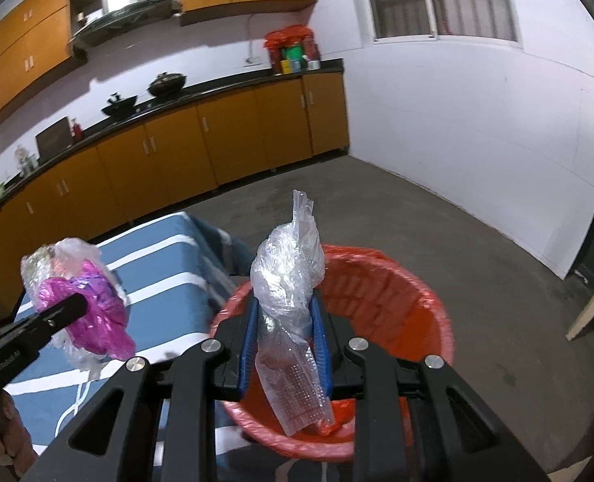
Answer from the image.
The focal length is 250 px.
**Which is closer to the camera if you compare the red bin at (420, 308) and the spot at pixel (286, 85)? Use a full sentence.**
Comparing the red bin at (420, 308) with the spot at pixel (286, 85), the nearer to the camera is the red bin at (420, 308).

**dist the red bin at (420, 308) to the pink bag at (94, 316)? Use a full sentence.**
The red bin at (420, 308) and the pink bag at (94, 316) are 34.2 centimeters apart.

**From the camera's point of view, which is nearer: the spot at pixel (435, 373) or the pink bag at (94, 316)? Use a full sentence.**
Comparing how far the spot at pixel (435, 373) and the pink bag at (94, 316) are from the camera, the nearer is the spot at pixel (435, 373).

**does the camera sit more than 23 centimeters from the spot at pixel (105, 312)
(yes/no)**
No

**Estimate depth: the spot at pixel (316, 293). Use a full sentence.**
The camera sees the spot at pixel (316, 293) at a depth of 11.0 centimeters.

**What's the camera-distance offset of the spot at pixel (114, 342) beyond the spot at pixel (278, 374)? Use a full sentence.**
Measured from the camera, the spot at pixel (114, 342) sits behind the spot at pixel (278, 374) by 4.3 centimeters.

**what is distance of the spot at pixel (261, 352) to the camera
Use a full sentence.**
Looking through the camera, the spot at pixel (261, 352) is about 10.5 centimeters away.

